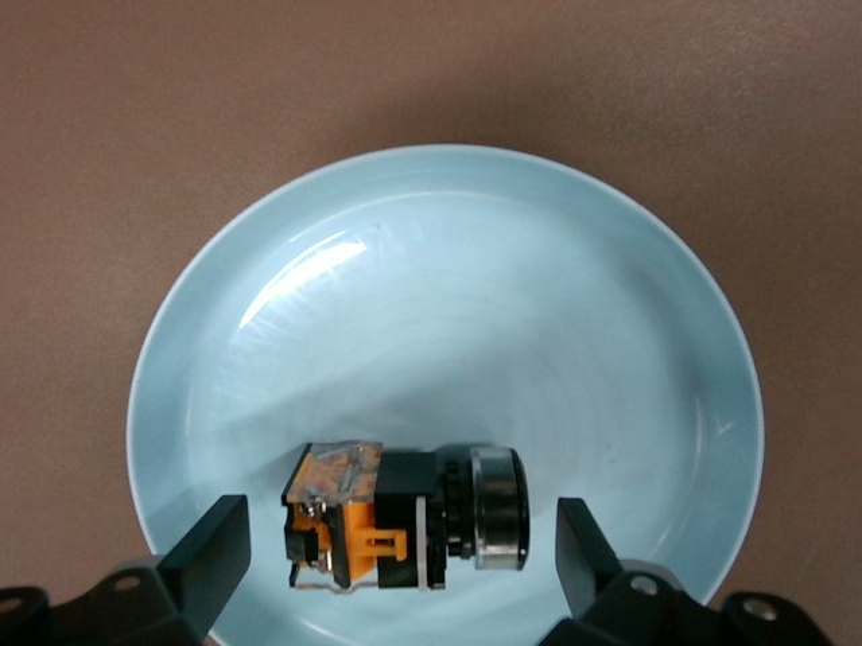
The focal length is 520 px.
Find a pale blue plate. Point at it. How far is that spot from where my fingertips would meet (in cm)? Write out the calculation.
Where the fingertips would meet: at (402, 525), depth ~ 16.4 cm
Pale blue plate: at (426, 296), depth ~ 15.6 cm
Forward = object depth - fingertip depth = 15.6 - 16.4 = -0.8 cm
Right of the fingertips ~ 0.8 cm
Down from the fingertips ~ -7.2 cm
Distance = sqrt(forward**2 + right**2 + down**2) = sqrt((-0.8)**2 + 0.8**2 + (-7.2)**2) = 7.3 cm
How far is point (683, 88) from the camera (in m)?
0.149
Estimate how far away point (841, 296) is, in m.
0.162
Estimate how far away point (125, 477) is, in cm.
17.6
